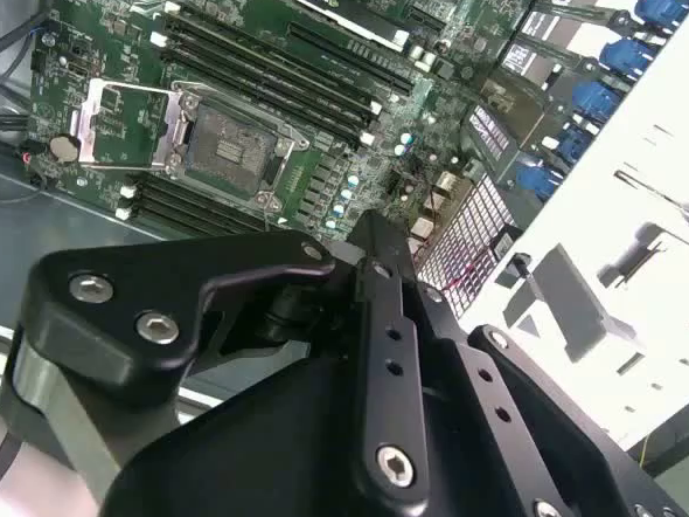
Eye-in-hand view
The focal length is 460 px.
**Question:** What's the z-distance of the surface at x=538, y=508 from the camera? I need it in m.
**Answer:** 0.066 metres.

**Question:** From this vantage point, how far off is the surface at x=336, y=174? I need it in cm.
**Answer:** 35.2 centimetres.

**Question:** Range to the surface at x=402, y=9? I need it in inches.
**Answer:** 11.4 inches.

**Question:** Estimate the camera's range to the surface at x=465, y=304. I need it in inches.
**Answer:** 9.3 inches.

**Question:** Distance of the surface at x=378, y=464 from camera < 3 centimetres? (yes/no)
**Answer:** No.

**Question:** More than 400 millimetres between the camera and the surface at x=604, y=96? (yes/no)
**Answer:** No.

